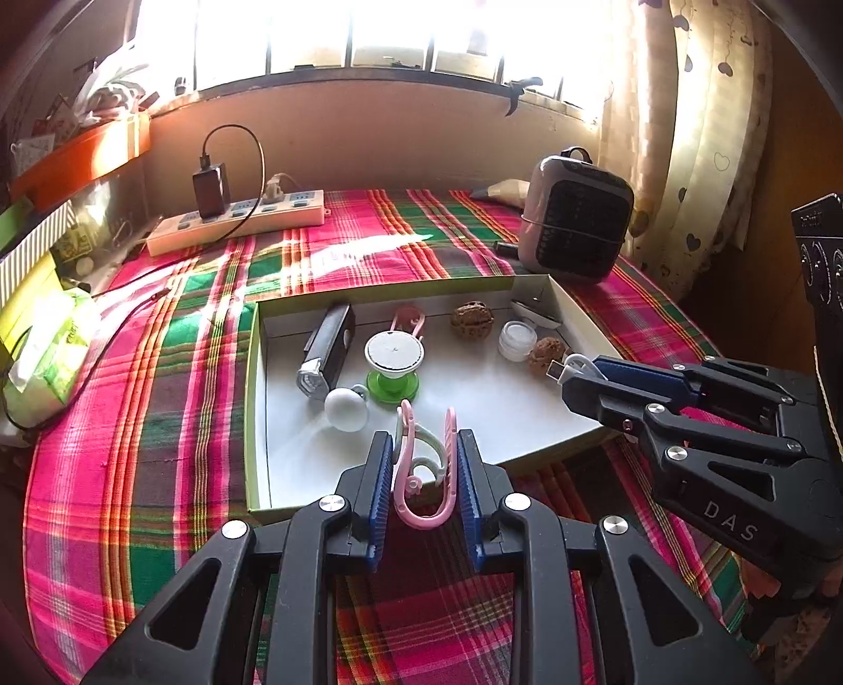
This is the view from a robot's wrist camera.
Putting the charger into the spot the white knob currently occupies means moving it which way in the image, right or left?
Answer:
right
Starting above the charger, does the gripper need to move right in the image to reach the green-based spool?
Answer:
yes
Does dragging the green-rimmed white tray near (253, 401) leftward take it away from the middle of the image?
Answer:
yes
